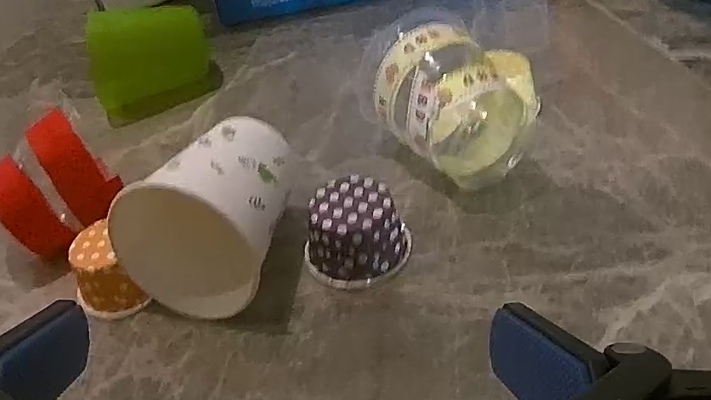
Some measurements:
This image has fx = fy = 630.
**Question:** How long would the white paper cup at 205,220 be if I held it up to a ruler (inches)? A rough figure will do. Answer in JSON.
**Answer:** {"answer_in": 4}

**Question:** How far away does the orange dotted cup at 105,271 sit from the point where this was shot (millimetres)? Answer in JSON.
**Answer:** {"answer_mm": 283}

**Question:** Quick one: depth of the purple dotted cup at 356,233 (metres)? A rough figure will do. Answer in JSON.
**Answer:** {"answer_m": 0.27}

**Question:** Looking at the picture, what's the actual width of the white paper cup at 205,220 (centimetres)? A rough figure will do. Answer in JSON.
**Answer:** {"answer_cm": 7}

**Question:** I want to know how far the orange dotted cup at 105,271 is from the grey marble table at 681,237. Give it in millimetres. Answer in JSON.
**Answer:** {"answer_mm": 272}

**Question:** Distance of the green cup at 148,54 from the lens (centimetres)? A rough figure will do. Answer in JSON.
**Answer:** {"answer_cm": 44}

